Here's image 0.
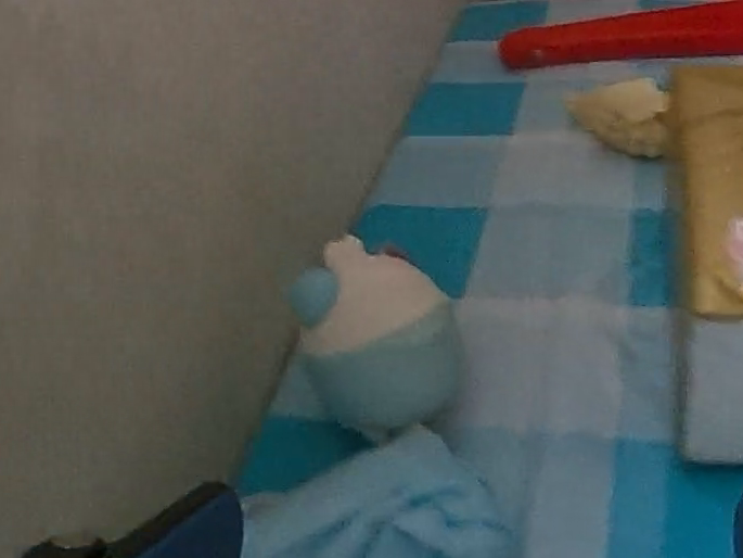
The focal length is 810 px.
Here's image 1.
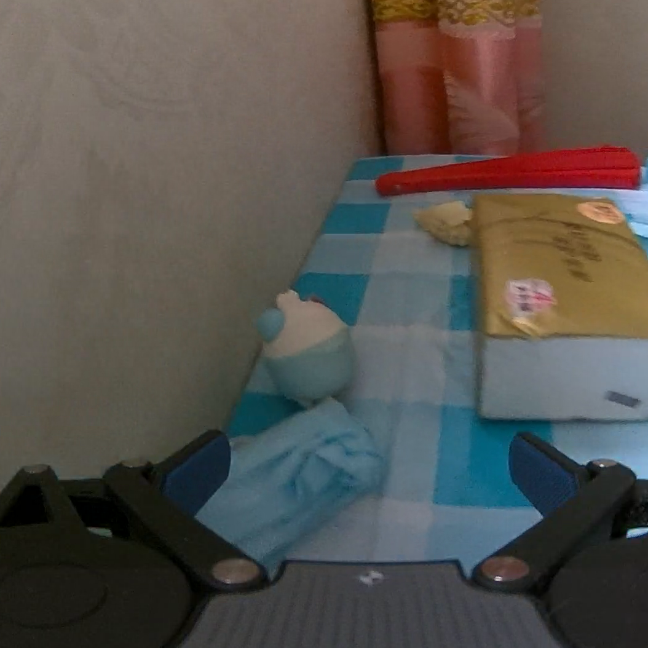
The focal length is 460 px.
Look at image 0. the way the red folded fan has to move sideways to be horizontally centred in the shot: left.
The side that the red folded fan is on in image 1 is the right.
